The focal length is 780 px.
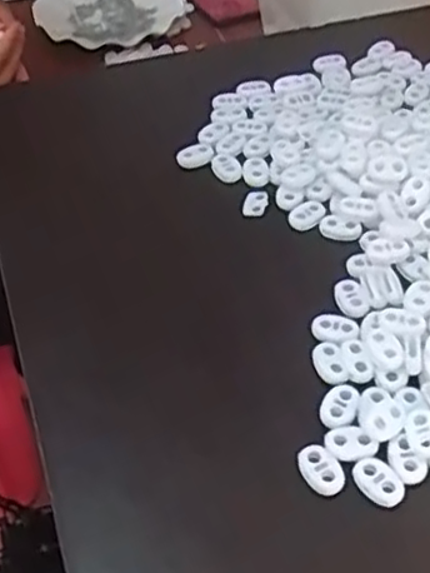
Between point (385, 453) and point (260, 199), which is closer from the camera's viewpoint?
point (385, 453)

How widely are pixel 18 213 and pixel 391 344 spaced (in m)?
0.220

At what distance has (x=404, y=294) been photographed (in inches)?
14.93

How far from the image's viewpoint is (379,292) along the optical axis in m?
0.384

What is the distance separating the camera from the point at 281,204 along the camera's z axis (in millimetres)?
441

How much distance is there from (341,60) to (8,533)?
80.1 centimetres

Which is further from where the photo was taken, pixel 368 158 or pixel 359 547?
pixel 368 158

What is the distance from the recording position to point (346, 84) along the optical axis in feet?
1.689

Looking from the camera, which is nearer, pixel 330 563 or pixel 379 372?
pixel 330 563

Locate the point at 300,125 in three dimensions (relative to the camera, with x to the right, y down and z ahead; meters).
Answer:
(0.052, -0.097, 0.476)

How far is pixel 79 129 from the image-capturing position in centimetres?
50.0

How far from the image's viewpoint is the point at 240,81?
20.41 inches

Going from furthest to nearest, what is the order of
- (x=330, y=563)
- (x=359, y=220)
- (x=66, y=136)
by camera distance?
(x=66, y=136)
(x=359, y=220)
(x=330, y=563)

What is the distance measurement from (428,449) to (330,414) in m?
0.043

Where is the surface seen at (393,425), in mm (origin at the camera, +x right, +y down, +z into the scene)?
(75, 59, 329)

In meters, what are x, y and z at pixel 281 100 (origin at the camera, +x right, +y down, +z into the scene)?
(0.043, -0.119, 0.502)

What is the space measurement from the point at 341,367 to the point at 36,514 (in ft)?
2.632

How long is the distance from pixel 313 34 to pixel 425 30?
0.258ft

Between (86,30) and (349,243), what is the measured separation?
2.349 ft

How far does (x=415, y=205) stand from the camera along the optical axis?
0.418 metres

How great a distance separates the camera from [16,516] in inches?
41.27

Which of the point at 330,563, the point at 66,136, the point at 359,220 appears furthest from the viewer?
the point at 66,136

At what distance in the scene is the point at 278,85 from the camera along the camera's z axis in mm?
505
